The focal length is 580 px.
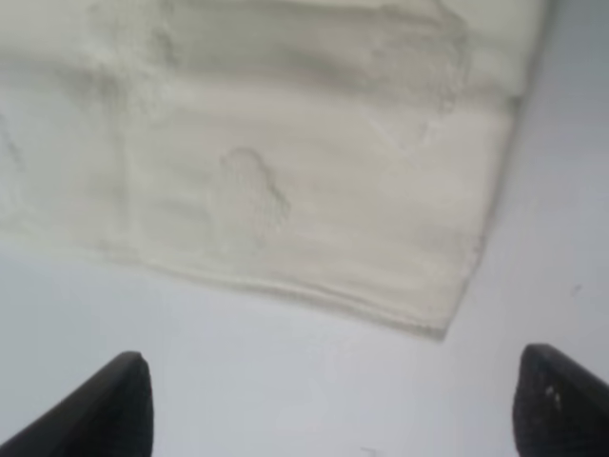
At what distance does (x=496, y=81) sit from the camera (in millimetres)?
172

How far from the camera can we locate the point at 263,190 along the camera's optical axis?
203mm

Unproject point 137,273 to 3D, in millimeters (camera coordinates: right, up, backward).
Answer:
(-66, -19, -231)

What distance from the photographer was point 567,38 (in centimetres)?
16.3

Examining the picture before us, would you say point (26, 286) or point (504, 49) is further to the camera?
point (26, 286)

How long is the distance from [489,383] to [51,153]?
0.599 feet

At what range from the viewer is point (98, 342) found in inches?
9.79

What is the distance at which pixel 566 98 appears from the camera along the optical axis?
0.169 m

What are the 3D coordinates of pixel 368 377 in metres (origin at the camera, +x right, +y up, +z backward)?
(0.025, -0.058, -0.222)

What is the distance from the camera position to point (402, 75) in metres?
0.177

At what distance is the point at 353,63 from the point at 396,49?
1.4cm

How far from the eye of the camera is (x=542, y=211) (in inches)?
7.22

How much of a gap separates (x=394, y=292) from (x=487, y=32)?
9.0 centimetres

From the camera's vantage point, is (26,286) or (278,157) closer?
(278,157)

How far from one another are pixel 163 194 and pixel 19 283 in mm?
82

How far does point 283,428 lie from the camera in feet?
0.795

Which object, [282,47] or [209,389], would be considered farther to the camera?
[209,389]

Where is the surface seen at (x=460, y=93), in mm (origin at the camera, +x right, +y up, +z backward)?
(47, 40, -175)

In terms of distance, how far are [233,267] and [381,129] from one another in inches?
3.02

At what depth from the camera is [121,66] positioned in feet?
0.654

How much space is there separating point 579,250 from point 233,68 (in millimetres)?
126
